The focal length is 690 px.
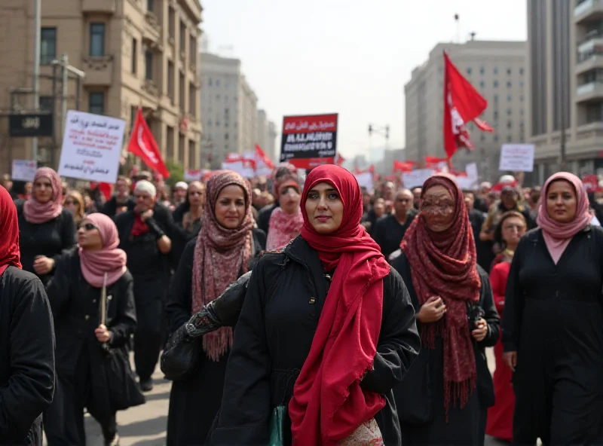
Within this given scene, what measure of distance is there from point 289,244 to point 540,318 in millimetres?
2311

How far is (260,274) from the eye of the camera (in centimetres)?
288

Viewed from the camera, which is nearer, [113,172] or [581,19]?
[113,172]

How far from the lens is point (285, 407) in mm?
2723

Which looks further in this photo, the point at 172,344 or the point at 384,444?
the point at 172,344

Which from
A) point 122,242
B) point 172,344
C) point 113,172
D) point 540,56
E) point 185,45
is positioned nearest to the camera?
point 172,344

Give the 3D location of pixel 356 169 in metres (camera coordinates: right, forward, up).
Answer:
(2.26, 28.69, 2.23)

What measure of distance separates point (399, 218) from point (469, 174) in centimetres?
1214

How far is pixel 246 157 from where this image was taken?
34.1 meters

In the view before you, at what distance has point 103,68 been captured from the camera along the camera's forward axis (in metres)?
31.8

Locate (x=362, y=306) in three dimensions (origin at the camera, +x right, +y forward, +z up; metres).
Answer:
(0.24, 2.73, -0.33)

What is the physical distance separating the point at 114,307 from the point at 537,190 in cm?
844

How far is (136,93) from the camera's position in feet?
114

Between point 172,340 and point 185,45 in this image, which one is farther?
point 185,45

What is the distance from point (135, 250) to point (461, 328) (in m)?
4.31

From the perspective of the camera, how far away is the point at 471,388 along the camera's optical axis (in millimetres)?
4129

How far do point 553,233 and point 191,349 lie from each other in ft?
8.21

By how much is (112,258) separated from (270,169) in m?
20.2

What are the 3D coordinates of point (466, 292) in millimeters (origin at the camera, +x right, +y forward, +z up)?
(991, 4176, -420)

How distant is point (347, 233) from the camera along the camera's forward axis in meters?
2.85

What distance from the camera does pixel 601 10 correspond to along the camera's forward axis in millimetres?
47562

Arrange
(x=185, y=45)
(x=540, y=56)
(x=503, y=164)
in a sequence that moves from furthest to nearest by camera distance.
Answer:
(x=540, y=56), (x=185, y=45), (x=503, y=164)

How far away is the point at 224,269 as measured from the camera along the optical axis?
428 cm
